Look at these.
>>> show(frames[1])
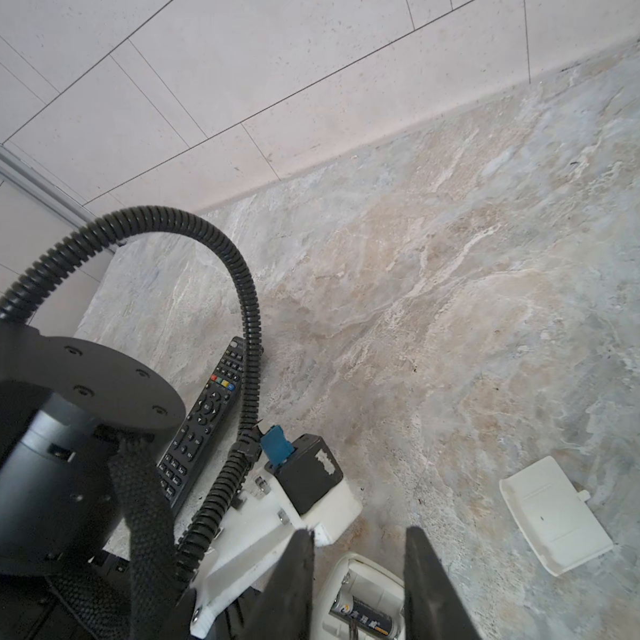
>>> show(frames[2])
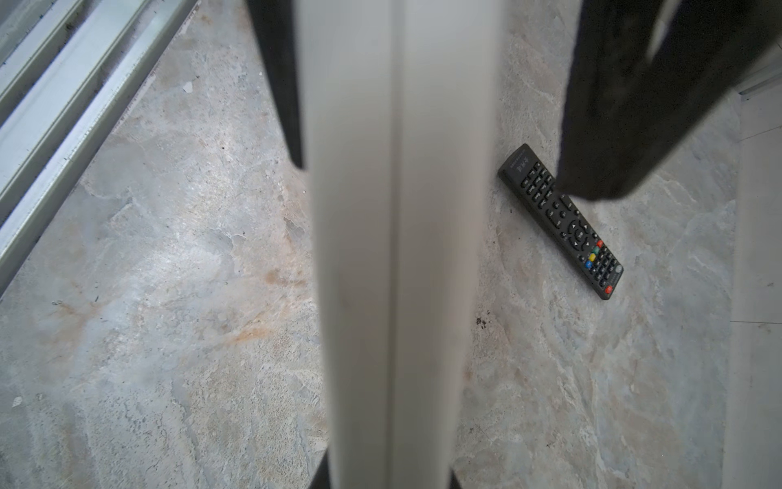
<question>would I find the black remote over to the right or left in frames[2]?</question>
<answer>right</answer>
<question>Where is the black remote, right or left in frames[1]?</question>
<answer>left</answer>
